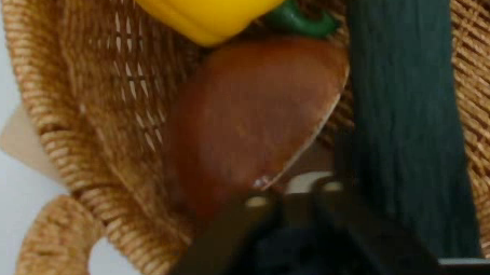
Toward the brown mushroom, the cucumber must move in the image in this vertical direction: down.
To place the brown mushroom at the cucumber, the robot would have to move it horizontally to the right in the image.
